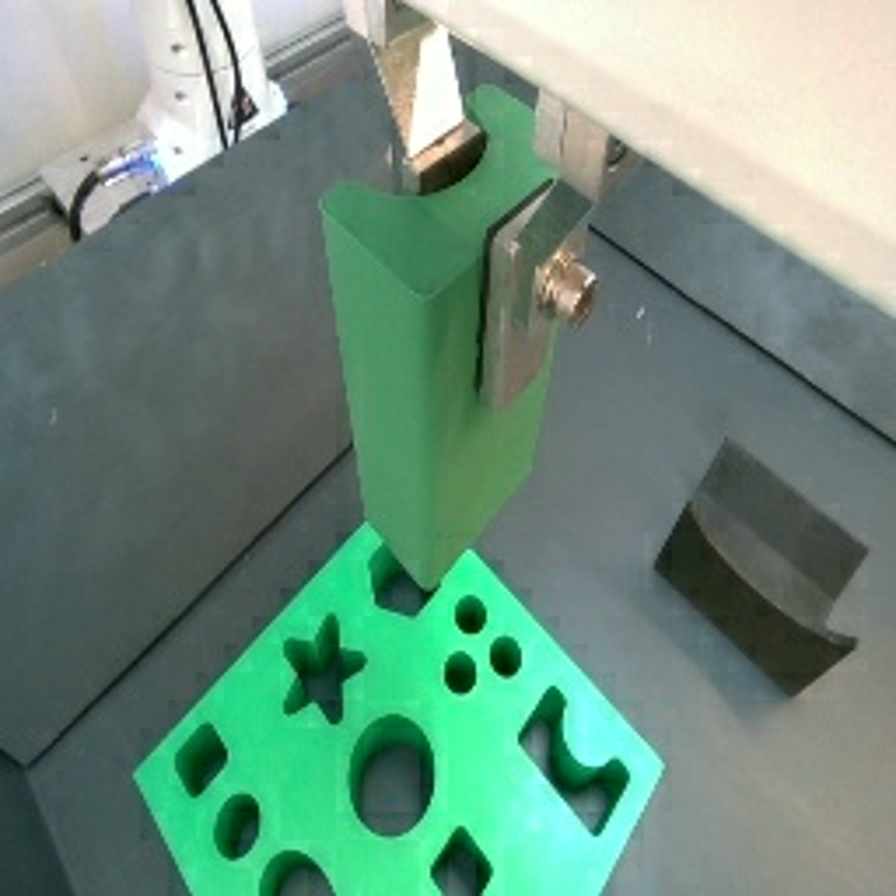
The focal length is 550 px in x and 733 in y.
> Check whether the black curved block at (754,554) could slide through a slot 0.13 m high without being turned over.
Yes.
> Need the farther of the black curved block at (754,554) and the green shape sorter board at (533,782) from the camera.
The black curved block lies farther out.
